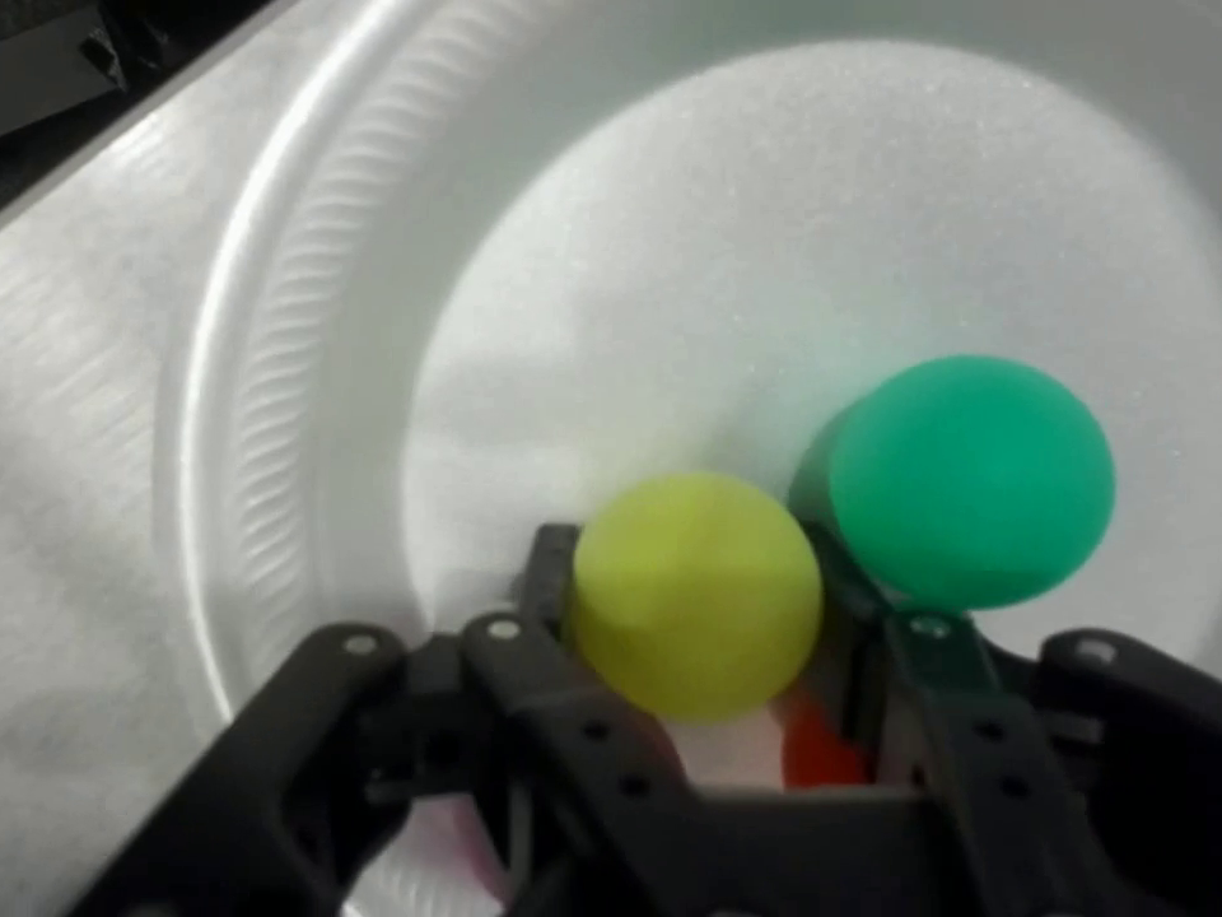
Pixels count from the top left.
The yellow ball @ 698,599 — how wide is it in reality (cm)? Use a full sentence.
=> The width of the yellow ball @ 698,599 is 3.9 cm.
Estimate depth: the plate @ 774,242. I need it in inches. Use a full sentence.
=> From the viewpoint of this photo, the plate @ 774,242 is 6.3 in away.
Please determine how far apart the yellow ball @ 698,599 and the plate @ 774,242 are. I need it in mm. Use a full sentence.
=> The straight-line distance between the yellow ball @ 698,599 and the plate @ 774,242 is 64 mm.
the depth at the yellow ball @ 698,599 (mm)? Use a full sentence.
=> The distance between the lens and the yellow ball @ 698,599 is 141 mm.
